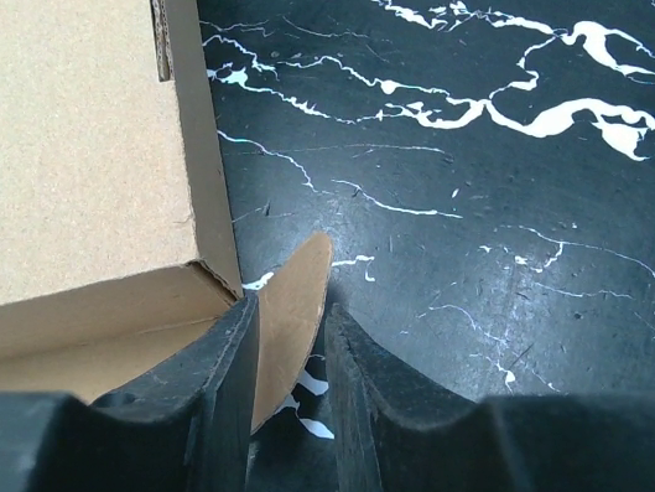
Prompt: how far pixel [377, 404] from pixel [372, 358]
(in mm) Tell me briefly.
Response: A string stretched from pixel [377, 404] to pixel [372, 358] would measure 26 mm.

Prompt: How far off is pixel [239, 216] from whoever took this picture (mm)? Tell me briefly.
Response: Measured from the camera, pixel [239, 216] is 201 mm away.

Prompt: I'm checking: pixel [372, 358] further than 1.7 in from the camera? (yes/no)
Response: Yes

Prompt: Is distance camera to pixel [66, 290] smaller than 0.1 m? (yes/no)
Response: No

